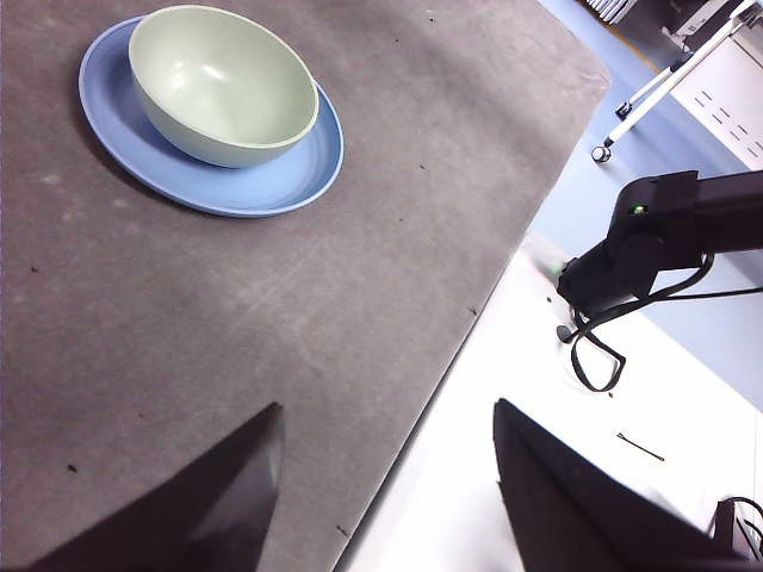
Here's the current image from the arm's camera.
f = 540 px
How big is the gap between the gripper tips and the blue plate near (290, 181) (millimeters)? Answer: Approximately 357 mm.
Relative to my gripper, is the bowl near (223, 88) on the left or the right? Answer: Left.
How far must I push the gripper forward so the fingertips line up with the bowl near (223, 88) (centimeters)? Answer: Approximately 39.1 cm.
